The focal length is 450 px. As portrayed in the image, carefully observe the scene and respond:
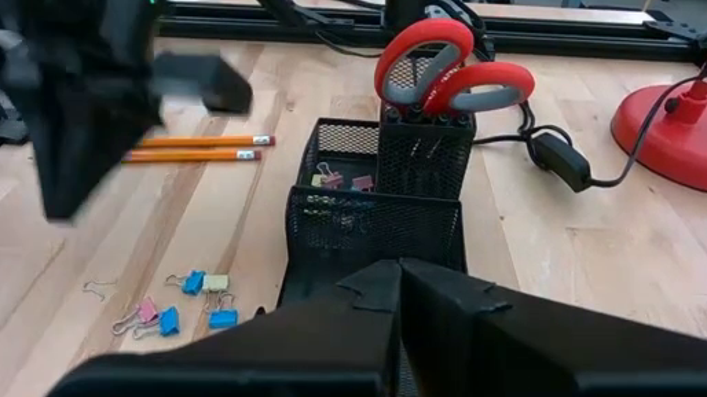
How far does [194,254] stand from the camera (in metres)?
0.298

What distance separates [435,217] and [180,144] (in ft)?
0.785

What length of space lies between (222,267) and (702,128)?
0.414m

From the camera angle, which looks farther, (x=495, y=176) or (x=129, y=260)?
(x=495, y=176)

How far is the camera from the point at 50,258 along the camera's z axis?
0.291 metres

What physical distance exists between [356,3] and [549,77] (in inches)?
10.74

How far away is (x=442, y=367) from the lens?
0.075 metres

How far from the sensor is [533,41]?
1.792 ft

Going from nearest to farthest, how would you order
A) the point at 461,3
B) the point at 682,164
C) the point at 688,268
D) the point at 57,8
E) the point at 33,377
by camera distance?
the point at 57,8, the point at 33,377, the point at 688,268, the point at 682,164, the point at 461,3

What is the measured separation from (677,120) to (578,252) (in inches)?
7.18

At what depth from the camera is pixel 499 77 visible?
23.0cm

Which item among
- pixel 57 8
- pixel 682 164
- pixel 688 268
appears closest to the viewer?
pixel 57 8

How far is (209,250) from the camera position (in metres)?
0.301

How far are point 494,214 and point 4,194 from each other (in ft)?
1.227

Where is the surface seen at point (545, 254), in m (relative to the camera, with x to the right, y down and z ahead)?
(0.133, 0.039, 0.306)

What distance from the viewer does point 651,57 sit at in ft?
1.796

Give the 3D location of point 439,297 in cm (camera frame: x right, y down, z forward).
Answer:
(1.5, 1.7, 7.5)

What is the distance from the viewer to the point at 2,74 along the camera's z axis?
235mm

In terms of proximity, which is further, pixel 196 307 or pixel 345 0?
pixel 345 0

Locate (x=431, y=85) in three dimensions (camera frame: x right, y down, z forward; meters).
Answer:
(0.043, -0.062, 0.245)

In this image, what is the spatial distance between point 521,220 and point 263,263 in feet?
0.626

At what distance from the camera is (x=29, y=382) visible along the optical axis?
230mm

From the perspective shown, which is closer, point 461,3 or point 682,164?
point 682,164
